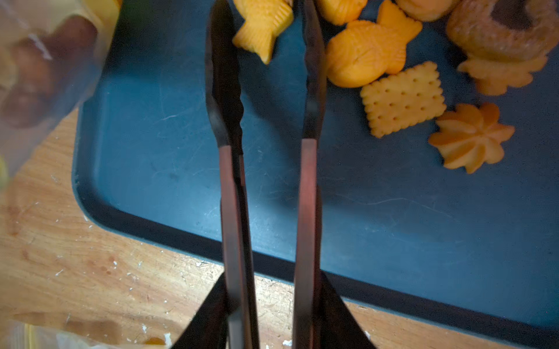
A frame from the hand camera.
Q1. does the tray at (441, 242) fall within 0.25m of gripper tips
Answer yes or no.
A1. yes

